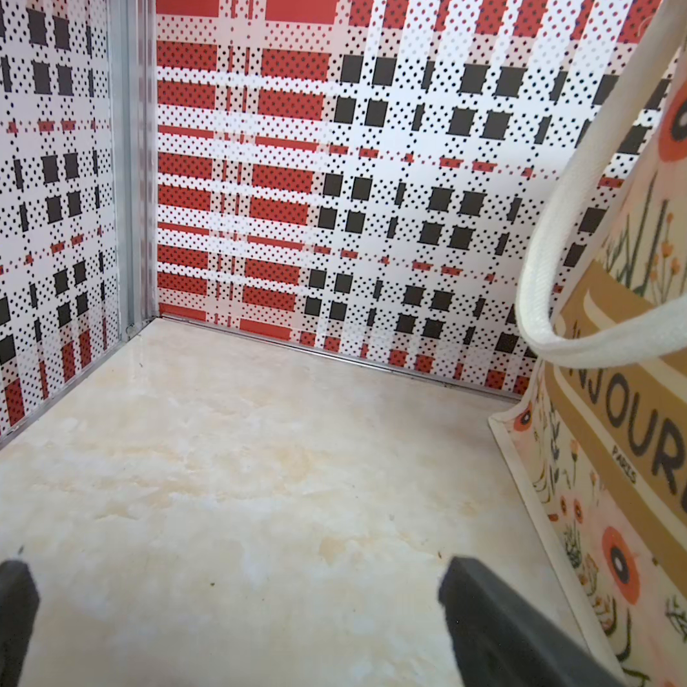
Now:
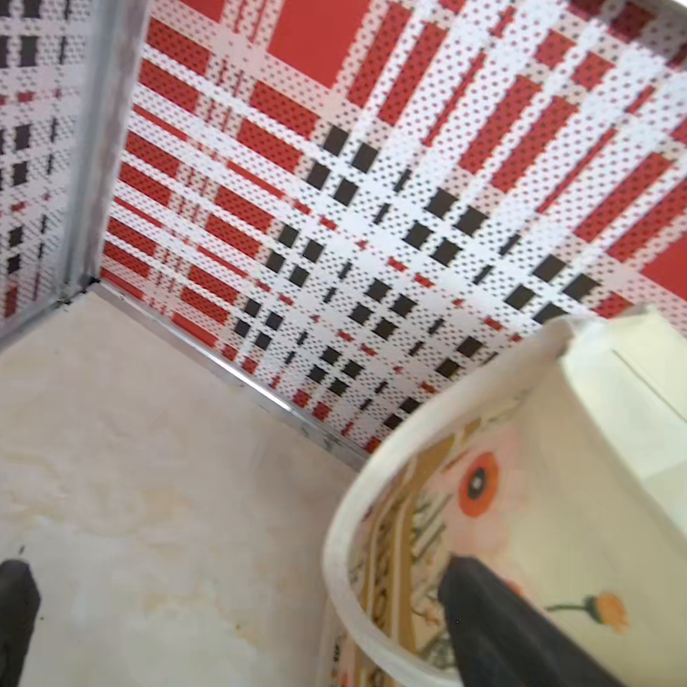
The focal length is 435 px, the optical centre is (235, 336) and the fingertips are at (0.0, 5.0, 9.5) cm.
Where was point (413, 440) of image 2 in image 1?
[561, 226]
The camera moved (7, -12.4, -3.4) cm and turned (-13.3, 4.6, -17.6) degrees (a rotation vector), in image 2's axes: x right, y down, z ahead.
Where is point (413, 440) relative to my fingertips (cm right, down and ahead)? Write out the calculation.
Match in image 1: (561, 226)
Lens distortion: small
Without the rotation = (561, 226) rotated by (13.3, -4.6, 17.6) degrees = (560, 225)
Shift in y = 225 - 440 = -215 px
Pixels from centre = 225 - 336 = -111 px
Depth = (focal length * move down - pixels from centre * move ahead) / shift = (435 * (-12.4) - (-111) * (-3.4)) / (-215) = (-5394 - 377.4) / (-215) = -5771.4 / (-215) = 26.8 cm
Right of the camera ~ 10.9 cm
Down from the camera ~ 6.0 cm
From the fingertips = (right, down, depth) - fingertips = (10.9, 6.0, 26.8) - (0.0, 5.0, 9.5) = (10.9, 1.0, 17.3) cm
Would closing now pinch that exact spot? no
